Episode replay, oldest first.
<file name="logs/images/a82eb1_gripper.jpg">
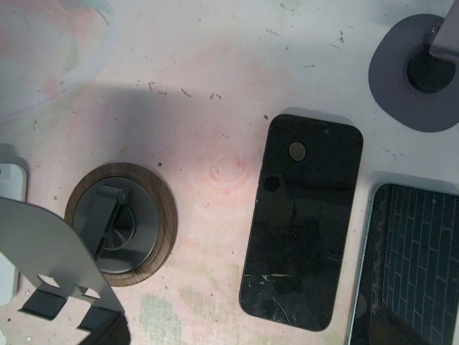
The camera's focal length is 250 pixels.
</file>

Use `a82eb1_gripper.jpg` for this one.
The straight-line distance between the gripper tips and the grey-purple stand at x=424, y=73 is twenty-one centimetres.
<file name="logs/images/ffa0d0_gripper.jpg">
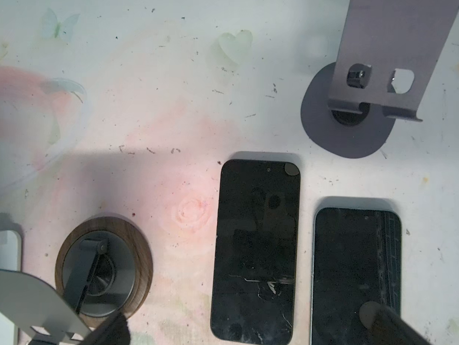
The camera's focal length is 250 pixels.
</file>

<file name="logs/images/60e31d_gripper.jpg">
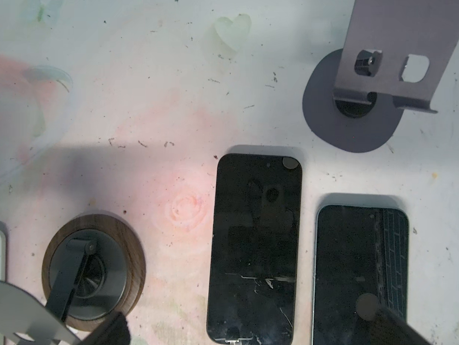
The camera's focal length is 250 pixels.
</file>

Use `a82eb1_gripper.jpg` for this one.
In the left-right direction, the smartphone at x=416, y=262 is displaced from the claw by thirteen centimetres to the right.
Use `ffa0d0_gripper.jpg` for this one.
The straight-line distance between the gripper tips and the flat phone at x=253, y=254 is thirteen centimetres.
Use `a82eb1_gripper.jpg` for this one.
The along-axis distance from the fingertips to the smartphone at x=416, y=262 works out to eight centimetres.
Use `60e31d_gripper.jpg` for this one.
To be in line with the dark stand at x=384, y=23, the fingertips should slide eight centimetres to the right.
